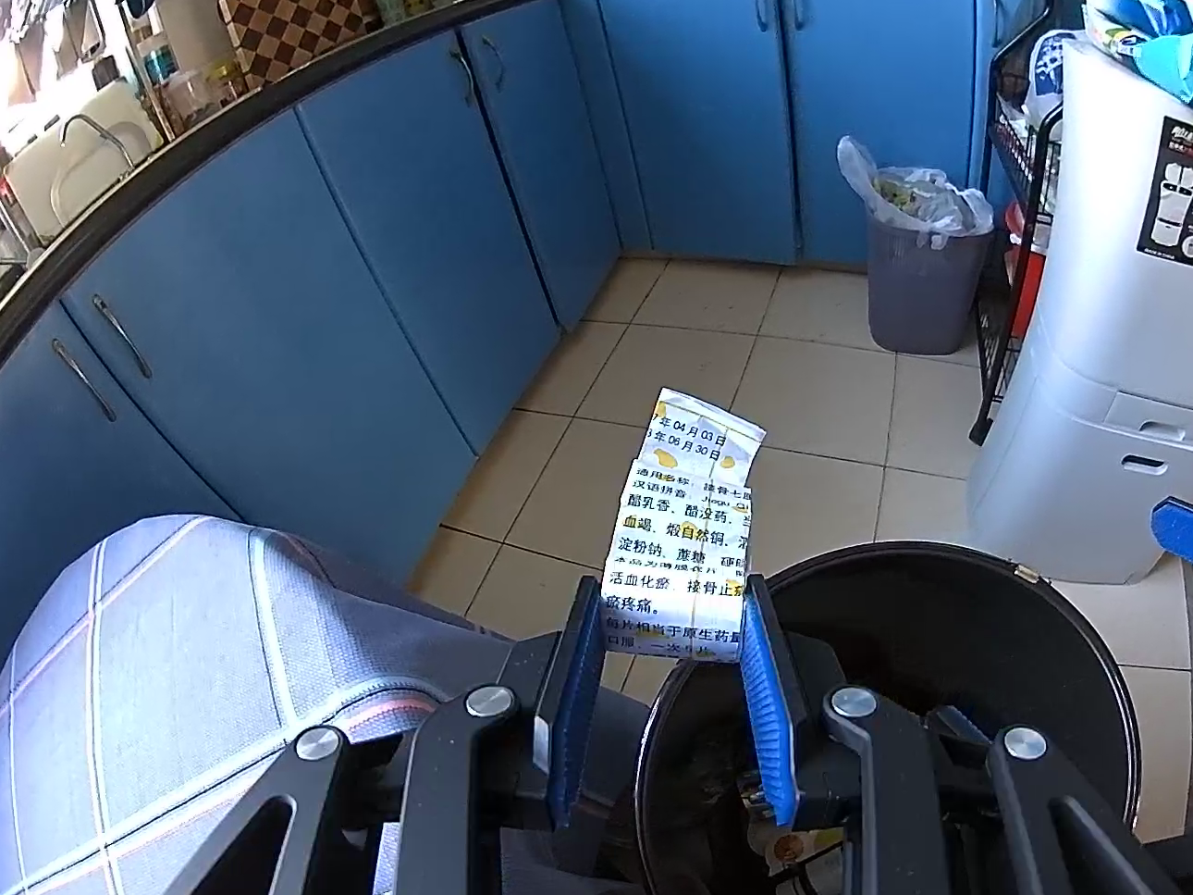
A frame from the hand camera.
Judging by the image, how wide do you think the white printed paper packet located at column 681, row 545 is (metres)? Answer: 0.029 metres
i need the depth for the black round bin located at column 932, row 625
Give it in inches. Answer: 11.1 inches
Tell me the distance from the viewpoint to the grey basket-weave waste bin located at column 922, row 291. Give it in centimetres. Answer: 95.9 centimetres
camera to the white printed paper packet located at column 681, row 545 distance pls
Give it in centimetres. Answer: 12.1 centimetres
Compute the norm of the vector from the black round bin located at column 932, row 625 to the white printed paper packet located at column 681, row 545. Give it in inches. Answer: 8.9 inches
